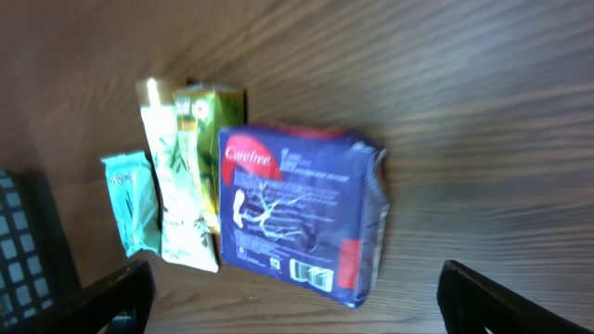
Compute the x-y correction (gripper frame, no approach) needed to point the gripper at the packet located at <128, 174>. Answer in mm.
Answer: 198 mm to the left, 86 mm down
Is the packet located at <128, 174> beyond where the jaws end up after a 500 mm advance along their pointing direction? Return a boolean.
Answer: false
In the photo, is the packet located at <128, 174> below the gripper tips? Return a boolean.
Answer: false
